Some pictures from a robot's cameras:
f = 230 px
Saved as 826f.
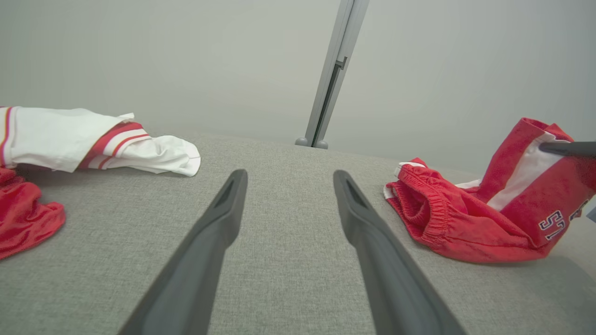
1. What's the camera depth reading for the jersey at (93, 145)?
about 23.0 cm
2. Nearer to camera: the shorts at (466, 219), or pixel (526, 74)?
the shorts at (466, 219)
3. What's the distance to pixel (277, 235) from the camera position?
about 23.3 cm
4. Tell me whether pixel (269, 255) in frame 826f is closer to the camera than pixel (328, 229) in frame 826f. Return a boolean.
true
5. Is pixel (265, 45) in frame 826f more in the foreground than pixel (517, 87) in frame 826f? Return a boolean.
true
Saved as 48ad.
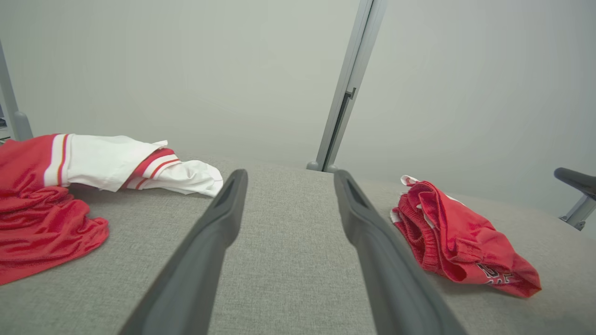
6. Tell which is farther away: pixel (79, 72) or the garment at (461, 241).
pixel (79, 72)
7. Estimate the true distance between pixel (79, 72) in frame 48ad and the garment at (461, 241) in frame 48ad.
about 95.7 cm
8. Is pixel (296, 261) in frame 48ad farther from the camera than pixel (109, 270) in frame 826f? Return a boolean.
true
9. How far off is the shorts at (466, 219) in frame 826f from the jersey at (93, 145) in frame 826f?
about 39.7 cm
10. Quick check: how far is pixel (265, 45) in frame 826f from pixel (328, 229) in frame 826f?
about 52.7 cm
